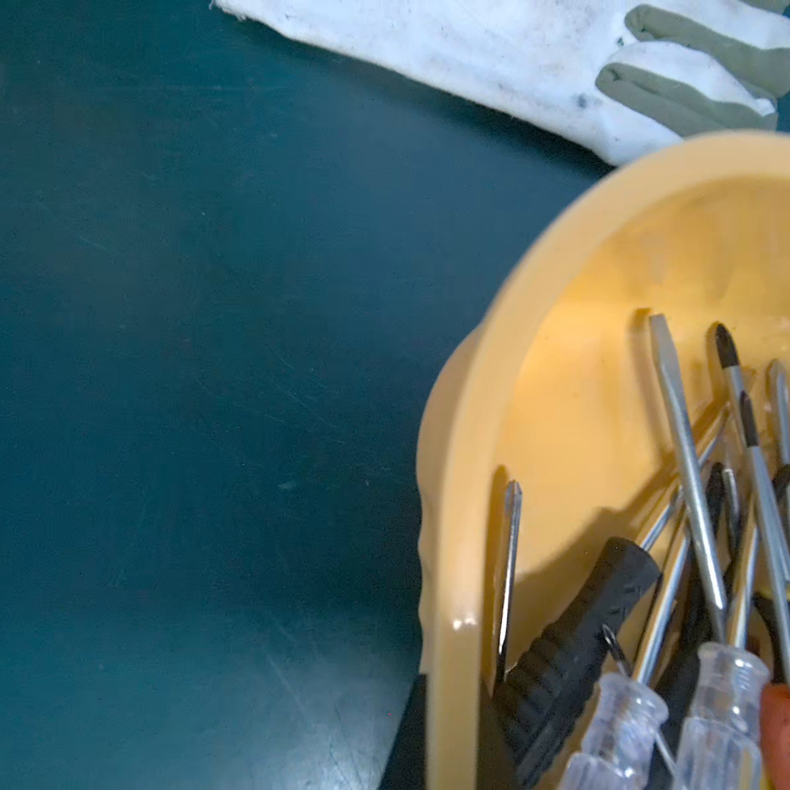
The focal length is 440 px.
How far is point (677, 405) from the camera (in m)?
0.13
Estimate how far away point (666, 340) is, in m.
0.13
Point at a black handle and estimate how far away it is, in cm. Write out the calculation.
Location: (544, 689)
Edge pixels: (536, 639), (597, 678)
Span in the image = √((597 − 536)² + (678 − 639)²) = 72 px
Actual span ≈ 1.7 cm
Distance from the camera = focal length × actual span / span in the image = 440 × 1.7 / 72 = 10.4 cm
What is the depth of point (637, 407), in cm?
13.4
